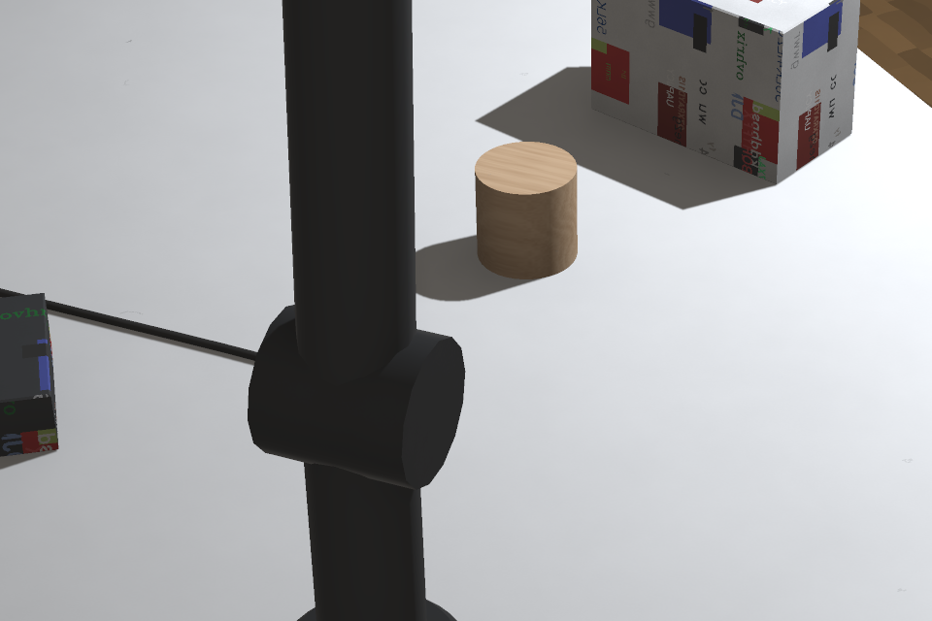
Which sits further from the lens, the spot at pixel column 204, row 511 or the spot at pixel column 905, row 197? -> the spot at pixel column 905, row 197
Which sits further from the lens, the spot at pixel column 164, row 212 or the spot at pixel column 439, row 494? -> the spot at pixel column 164, row 212
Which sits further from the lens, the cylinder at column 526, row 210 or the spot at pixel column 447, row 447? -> the cylinder at column 526, row 210
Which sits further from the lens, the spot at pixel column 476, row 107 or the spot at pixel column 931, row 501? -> the spot at pixel column 476, row 107
